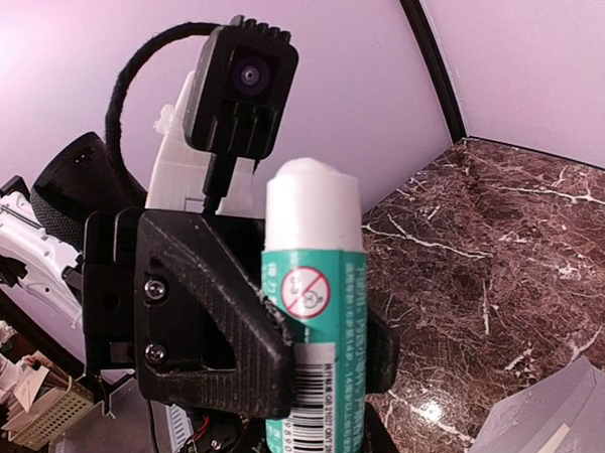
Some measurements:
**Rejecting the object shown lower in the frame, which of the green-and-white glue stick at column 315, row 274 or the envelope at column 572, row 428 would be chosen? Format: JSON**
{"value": "the green-and-white glue stick"}

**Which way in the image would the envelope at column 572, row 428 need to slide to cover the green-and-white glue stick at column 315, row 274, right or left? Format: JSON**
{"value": "left"}

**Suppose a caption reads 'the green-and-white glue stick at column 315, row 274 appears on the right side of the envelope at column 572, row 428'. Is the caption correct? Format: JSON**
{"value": "no"}

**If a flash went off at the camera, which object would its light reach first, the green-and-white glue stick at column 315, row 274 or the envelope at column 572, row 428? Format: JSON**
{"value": "the green-and-white glue stick"}

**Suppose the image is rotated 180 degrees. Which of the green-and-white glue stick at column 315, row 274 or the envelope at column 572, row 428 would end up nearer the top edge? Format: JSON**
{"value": "the envelope"}

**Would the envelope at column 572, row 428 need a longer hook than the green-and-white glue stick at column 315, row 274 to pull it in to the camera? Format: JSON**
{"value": "yes"}

